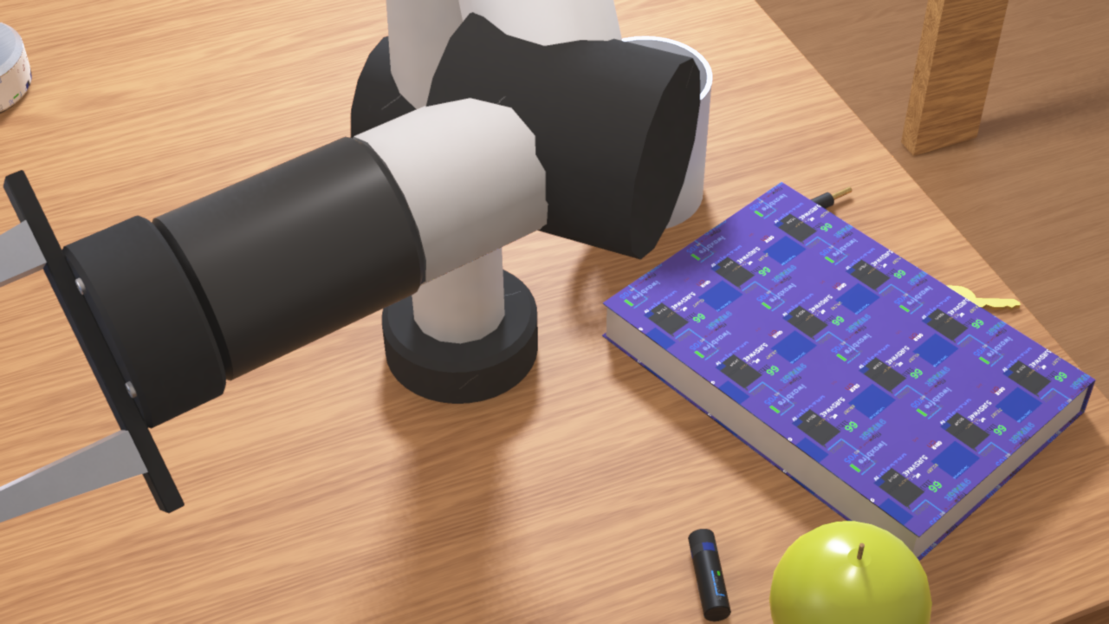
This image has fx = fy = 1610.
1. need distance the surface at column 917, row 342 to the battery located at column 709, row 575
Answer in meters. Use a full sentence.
Measured in 3D, the distance from the surface at column 917, row 342 to the battery located at column 709, row 575 is 0.201 m.
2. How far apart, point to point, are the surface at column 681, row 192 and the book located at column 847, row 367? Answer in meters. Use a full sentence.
The surface at column 681, row 192 and the book located at column 847, row 367 are 0.176 m apart.
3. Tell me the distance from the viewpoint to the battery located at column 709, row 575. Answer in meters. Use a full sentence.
The battery located at column 709, row 575 is at a depth of 0.835 m.
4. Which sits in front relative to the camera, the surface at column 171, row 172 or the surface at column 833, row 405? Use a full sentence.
Of the two, the surface at column 171, row 172 and the surface at column 833, row 405, the one nearest the camera is the surface at column 833, row 405.
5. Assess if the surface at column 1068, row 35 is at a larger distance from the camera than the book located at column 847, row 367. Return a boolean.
True
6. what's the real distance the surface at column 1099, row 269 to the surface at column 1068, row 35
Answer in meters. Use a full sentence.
Taking depth into account, the surface at column 1099, row 269 and the surface at column 1068, row 35 are 0.592 m apart.
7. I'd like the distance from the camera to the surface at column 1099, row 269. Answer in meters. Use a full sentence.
Relative to the camera, the surface at column 1099, row 269 sits at a depth of 2.370 m.
